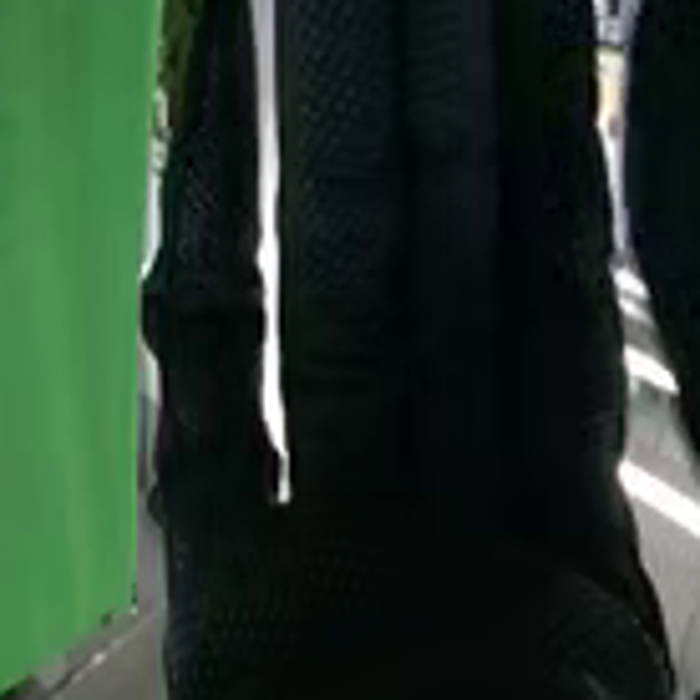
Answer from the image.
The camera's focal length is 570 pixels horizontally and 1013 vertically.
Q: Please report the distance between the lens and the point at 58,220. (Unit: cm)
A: It's about 103.3 centimeters away.
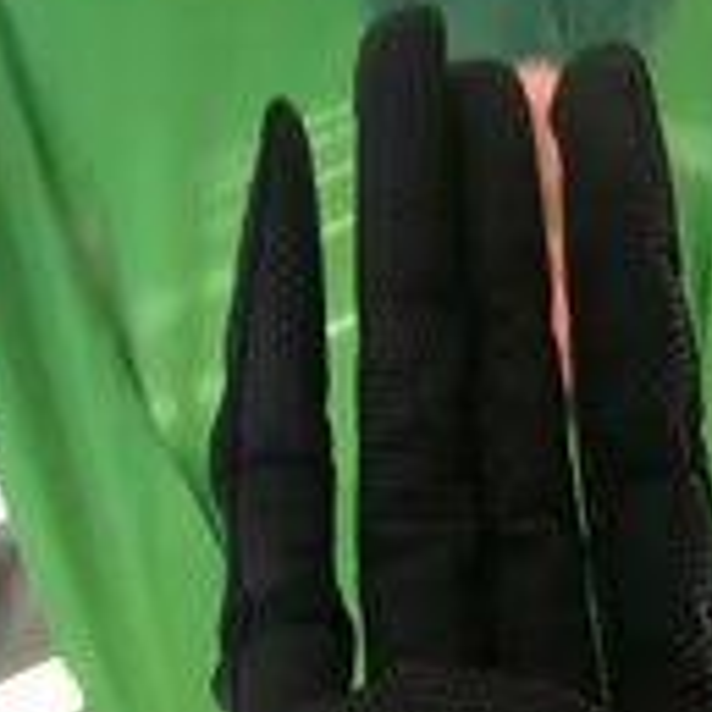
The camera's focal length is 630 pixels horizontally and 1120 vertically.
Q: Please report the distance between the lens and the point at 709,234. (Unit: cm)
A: It's about 117.4 centimeters away.
